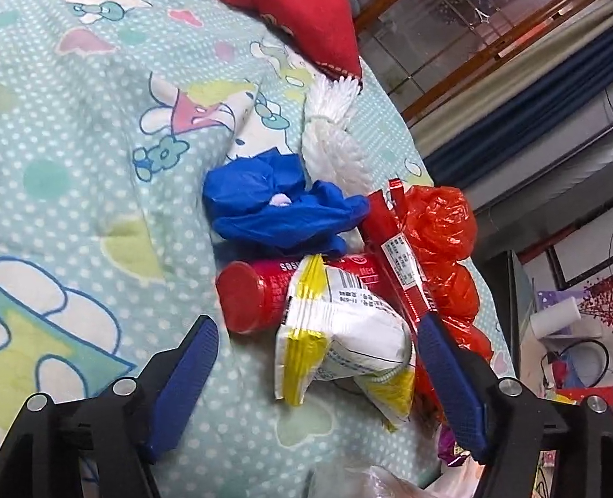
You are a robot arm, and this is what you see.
**Determine whether the spot at (x=585, y=305) or the spot at (x=344, y=342) is closer to the camera.**
The spot at (x=344, y=342)

**Find the depth of the spot at (x=415, y=426).**
~17.2 centimetres

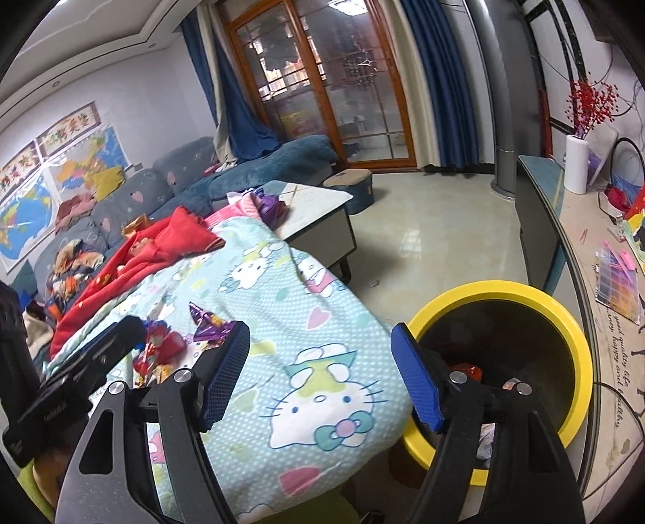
**Determine whether the spot at (x=348, y=303) or the spot at (x=123, y=314) is closer to the camera.**
The spot at (x=348, y=303)

**Find the depth of the spot at (x=183, y=172).**
~245.1 centimetres

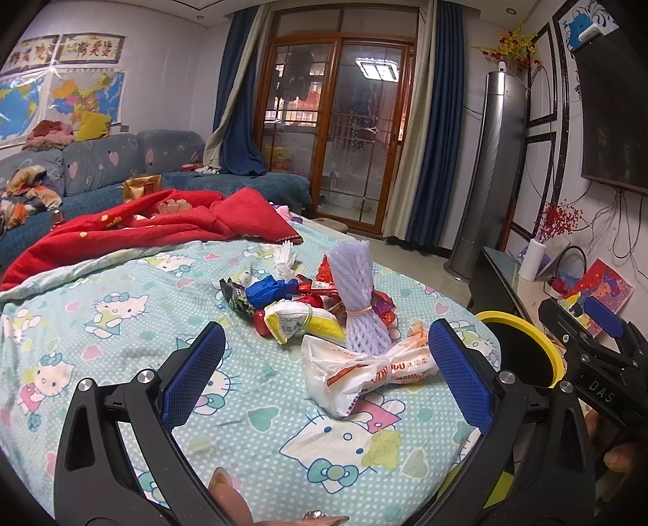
**Determine whether the spot at (x=327, y=422) or the spot at (x=368, y=89) is closer to the camera.**
The spot at (x=327, y=422)

**Find the depth of the spot at (x=337, y=138).**
~244.7 centimetres

